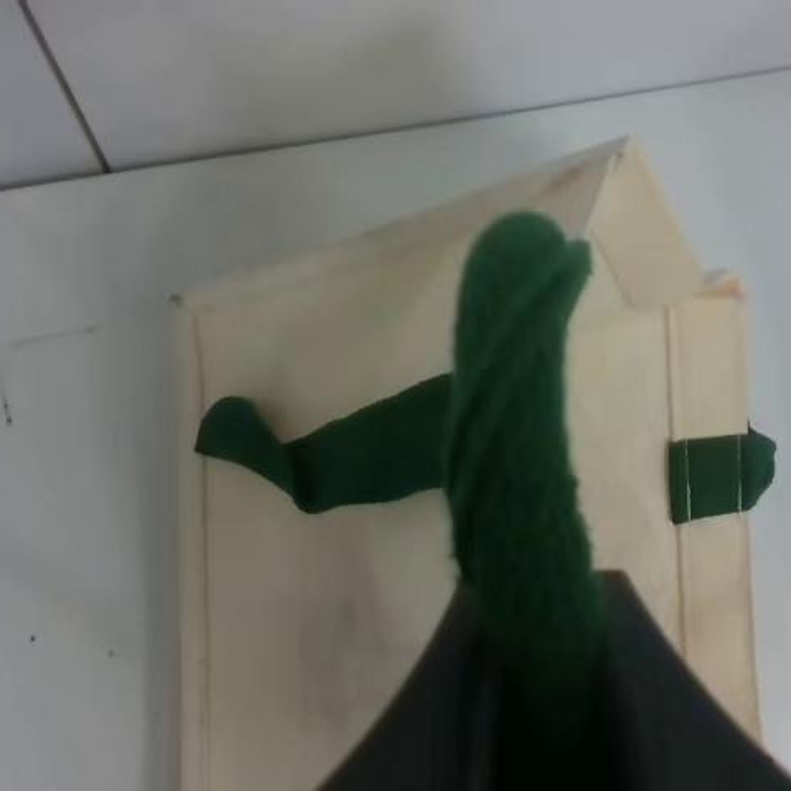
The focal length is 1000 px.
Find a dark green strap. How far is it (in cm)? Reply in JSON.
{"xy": [720, 473], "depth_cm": 49.7}
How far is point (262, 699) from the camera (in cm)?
45.4
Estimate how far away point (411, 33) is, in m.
0.477
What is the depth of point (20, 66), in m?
0.442
